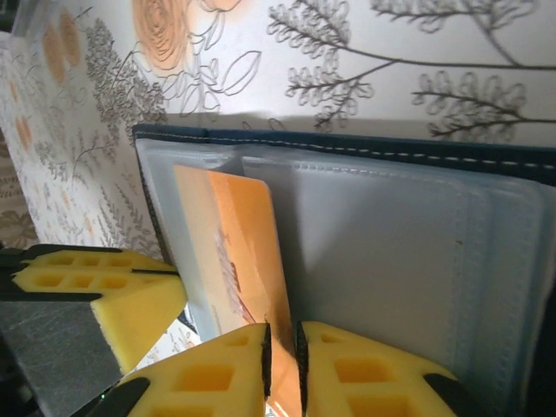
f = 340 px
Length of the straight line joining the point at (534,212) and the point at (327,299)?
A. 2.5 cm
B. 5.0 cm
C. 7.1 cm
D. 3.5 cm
B
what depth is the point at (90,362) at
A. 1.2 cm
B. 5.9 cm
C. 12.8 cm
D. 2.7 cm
C
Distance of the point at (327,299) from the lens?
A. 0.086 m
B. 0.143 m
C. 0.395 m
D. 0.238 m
A
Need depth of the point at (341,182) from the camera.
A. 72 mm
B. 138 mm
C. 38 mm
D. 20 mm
A
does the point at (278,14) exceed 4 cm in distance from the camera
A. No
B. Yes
B
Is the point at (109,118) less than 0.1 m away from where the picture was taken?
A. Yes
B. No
B
